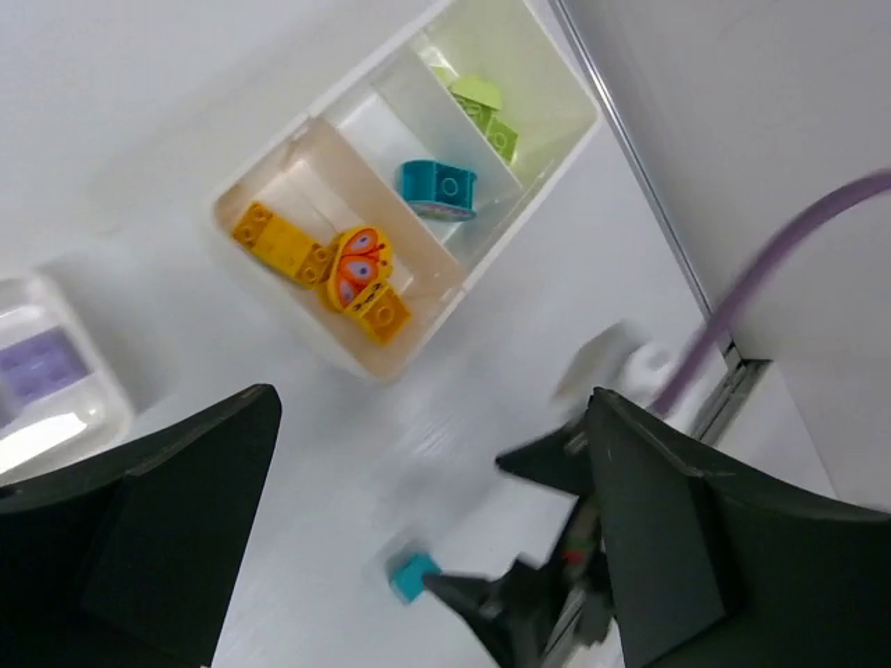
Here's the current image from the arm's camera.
1. If a finger tracing straight across the picture must touch the yellow lego at (x=379, y=309) before the purple lego at (x=42, y=365), does it start from the right or left?
Right.
2. If you widened the canvas to add room next to the purple lego at (x=42, y=365) on the side away from the yellow lego at (x=379, y=309), which edge would you extend, left or right?
Left.
